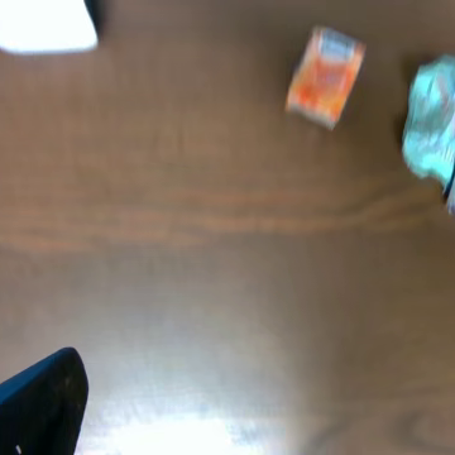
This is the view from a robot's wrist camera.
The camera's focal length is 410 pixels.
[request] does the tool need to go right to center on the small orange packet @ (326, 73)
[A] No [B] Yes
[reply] B
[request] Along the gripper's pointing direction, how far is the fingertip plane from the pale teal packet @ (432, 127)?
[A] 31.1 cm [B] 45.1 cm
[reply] A
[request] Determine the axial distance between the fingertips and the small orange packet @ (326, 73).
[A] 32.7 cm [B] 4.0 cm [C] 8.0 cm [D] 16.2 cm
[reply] A
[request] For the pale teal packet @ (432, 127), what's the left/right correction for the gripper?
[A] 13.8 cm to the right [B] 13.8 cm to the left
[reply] A
